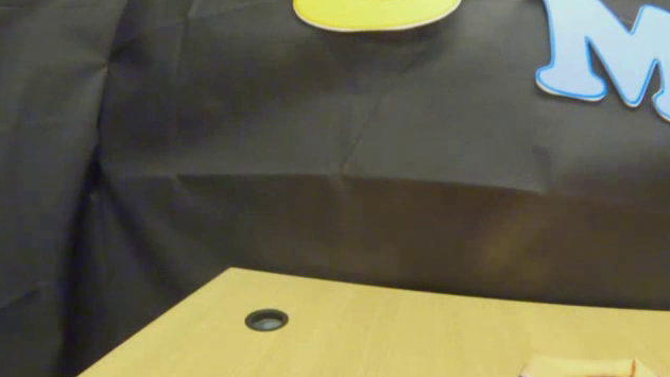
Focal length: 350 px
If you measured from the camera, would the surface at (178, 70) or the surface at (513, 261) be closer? The surface at (513, 261)
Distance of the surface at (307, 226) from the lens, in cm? Roughly 55cm
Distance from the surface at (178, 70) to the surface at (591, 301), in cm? Roughly 93cm
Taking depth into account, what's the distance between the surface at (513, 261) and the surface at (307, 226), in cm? Roughly 34cm
